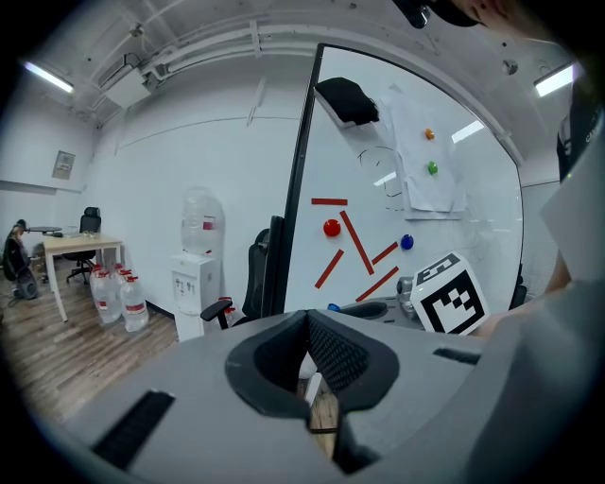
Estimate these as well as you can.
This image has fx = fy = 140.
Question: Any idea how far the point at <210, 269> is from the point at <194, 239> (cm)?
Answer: 25.3 centimetres

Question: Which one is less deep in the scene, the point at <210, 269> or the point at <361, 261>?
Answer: the point at <361, 261>

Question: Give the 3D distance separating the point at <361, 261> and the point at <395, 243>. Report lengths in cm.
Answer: 7.8 centimetres

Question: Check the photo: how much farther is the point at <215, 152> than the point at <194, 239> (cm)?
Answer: 16.2 centimetres

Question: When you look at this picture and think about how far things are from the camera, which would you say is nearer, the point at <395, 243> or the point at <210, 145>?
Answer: the point at <395, 243>

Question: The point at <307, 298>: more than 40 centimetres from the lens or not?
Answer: no

